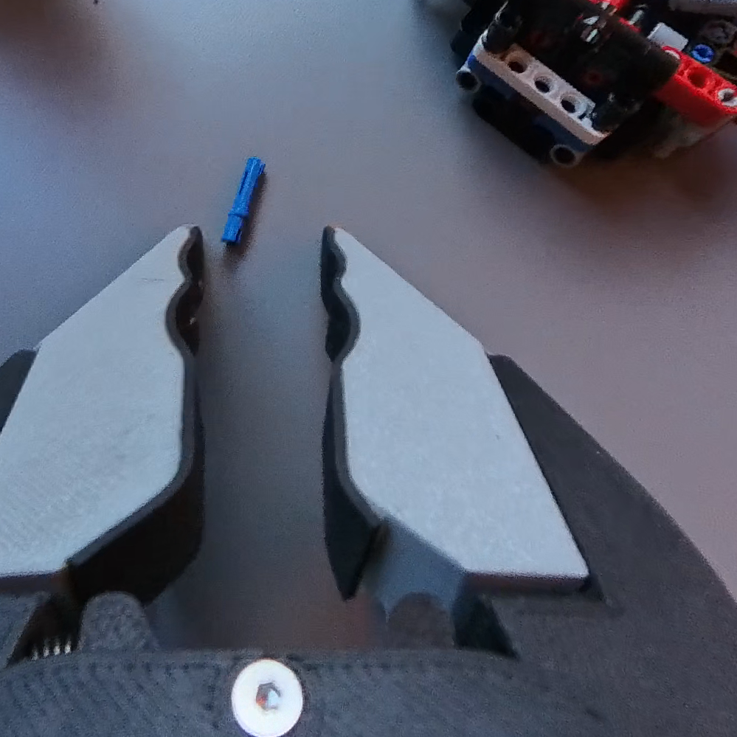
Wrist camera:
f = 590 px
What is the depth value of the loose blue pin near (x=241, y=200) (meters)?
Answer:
Approx. 0.144 m.
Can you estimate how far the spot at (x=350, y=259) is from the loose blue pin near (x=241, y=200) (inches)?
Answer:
Approx. 1.7 in.
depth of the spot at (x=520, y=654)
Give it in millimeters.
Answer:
Approx. 64 mm.
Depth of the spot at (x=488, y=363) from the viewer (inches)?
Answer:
Approx. 3.9 in.
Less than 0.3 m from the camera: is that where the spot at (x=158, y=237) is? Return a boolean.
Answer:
True
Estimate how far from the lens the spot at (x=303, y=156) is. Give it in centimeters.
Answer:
Approx. 15.4 cm.
